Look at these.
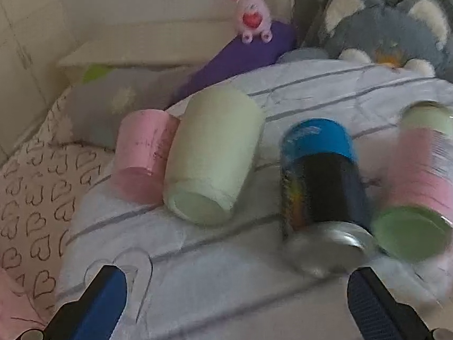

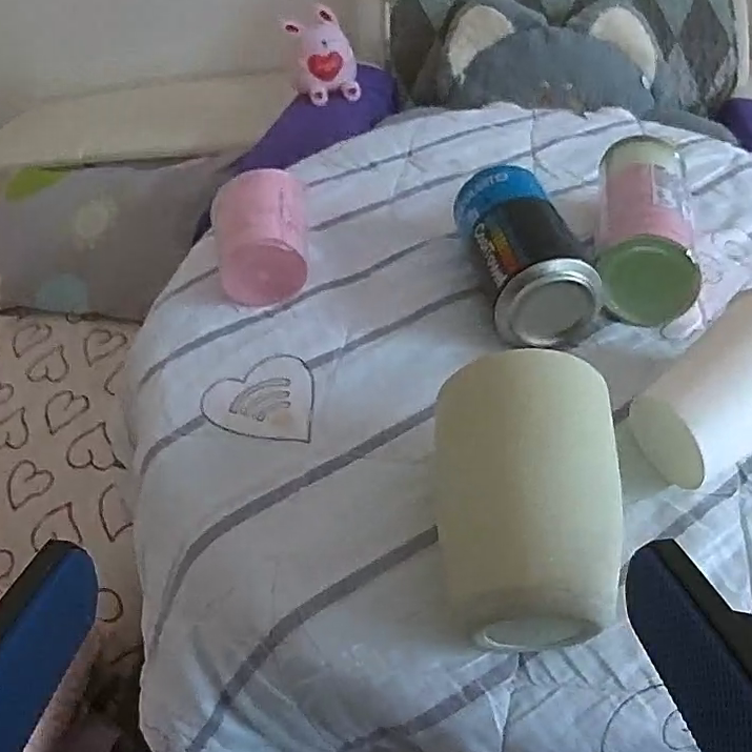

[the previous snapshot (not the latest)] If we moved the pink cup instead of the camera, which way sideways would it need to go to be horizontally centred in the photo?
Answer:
right
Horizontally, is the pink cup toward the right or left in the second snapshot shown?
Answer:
left
